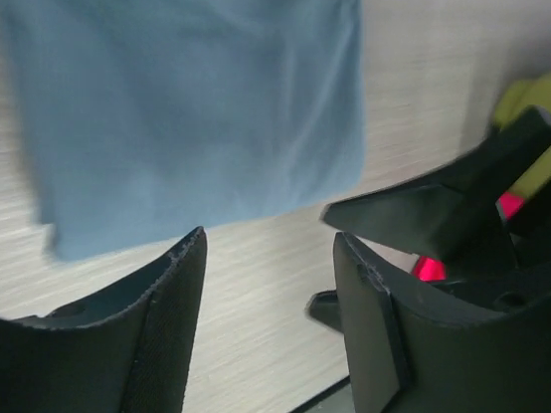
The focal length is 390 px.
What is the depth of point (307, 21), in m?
0.302
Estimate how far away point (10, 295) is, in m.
0.245
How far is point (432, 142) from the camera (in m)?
0.452
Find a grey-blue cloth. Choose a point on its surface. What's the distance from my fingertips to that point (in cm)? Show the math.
Where the fingertips would meet: at (272, 234), depth: about 14.9 cm
Grey-blue cloth: at (186, 75), depth: about 26.2 cm
Ahead = object depth - fingertip depth = 26.2 - 14.9 = 11.3 cm
Right of the fingertips: about -6.0 cm
Down from the fingertips: about -9.3 cm
Straight-line distance = sqrt(ahead^2 + right^2 + down^2) = sqrt(11.3^2 + (-6.0)^2 + (-9.3)^2) = 15.8 cm
